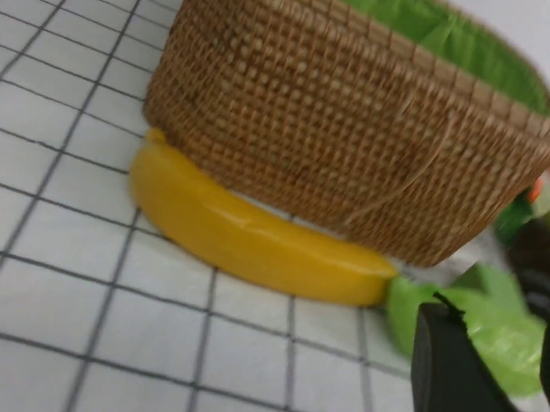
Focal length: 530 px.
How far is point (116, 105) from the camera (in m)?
0.36
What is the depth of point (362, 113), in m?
0.29
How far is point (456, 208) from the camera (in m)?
0.33
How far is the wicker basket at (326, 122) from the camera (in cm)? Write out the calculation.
Actual size ≈ 23.4 cm
Edges: (166, 45), (521, 190)
Size in the image = √((521 − 166)² + (190 − 45)²) = 383 px
Depth = focal length × actual size ÷ size in the image = 530 × 23.4 ÷ 383 = 32.4 cm
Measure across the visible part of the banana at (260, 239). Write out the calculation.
Actual size ≈ 16.0 cm
Edges: (130, 167), (375, 304)
Size in the image = √((375 − 130)² + (304 − 167)²) = 281 px
